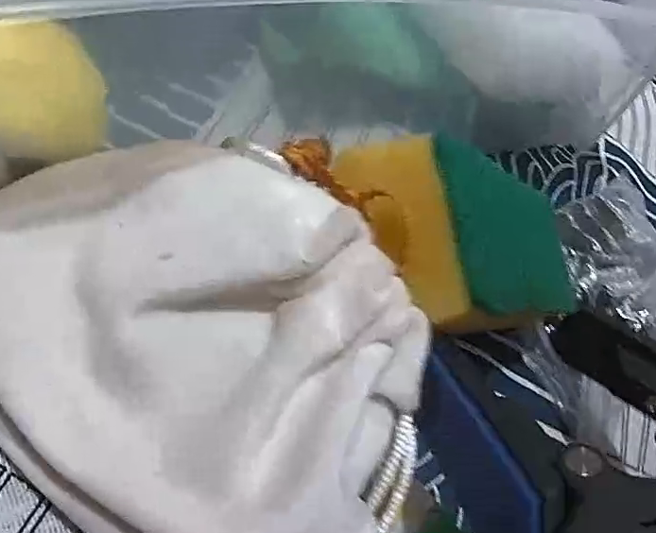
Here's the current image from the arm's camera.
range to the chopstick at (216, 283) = No chopstick visible
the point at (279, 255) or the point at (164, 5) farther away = The point at (279, 255)
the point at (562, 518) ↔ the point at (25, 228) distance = 4 in
